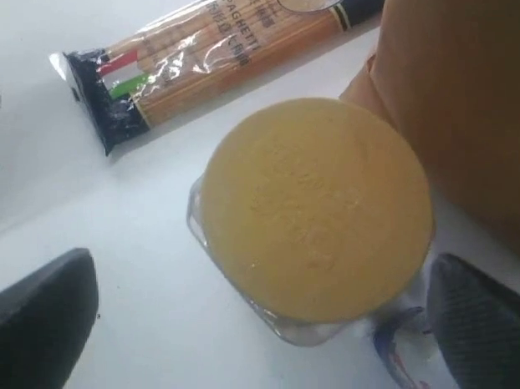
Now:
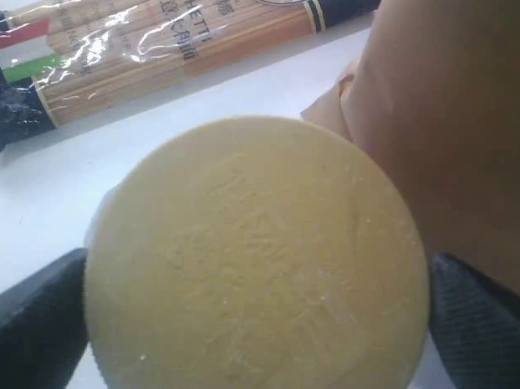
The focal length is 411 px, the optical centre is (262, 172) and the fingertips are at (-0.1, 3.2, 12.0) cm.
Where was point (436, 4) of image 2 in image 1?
out of view
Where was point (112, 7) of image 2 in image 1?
[182, 34]
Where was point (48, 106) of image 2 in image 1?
[143, 113]
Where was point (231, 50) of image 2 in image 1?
[276, 54]
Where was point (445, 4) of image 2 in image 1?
out of view
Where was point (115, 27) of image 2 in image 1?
[187, 48]
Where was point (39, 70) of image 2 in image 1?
[134, 87]
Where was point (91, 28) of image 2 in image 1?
[168, 51]
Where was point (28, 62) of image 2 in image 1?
[126, 82]
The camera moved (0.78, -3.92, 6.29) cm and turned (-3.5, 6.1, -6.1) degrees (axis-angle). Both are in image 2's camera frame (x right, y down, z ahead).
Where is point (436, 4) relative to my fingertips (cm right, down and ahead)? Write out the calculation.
Same point in image 1: out of view, so can't triangulate
Depth ~ 12.1 cm
Right of the camera = (x - centre x) * depth / focal length = (436 - 262) * 12.1 / 411 = 5.1 cm
Down from the camera = (y - centre y) * depth / focal length = (4 - 172) * 12.1 / 411 = -4.9 cm
Offset = (right, down, depth) - fingertips = (5.1, -4.9, 12.1) - (-0.1, 3.2, 12.0) = (5.2, -8.1, 0.1) cm
Between the fingers? no
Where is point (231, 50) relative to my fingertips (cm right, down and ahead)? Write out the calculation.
Same point in image 1: (276, 54)
Lens distortion: small
With the camera's turn undone = (276, 54) rotated by (3.5, -6.1, 6.1) degrees = (246, 26)
Parallax in y = 26 - 50 = -24 px
Pixels from centre = 26 - 172 = -146 px
Depth = (focal length * move down - pixels from centre * move ahead) / parallax = (411 * (-3.92) - (-146) * 6.29) / (-24) = (-1611.12 - (-918.34)) / (-24) = -692.78 / (-24) = 28.9 cm
Right of the camera = (x - centre x) * depth / focal length = (231 - 262) * 28.9 / 411 = -2.2 cm
Down from the camera = (y - centre y) * depth / focal length = (50 - 172) * 28.9 / 411 = -8.6 cm
Offset = (right, down, depth) - fingertips = (-2.2, -8.6, 28.9) - (-0.1, 3.2, 12.0) = (-2.1, -11.8, 16.9) cm
Between the fingers? no
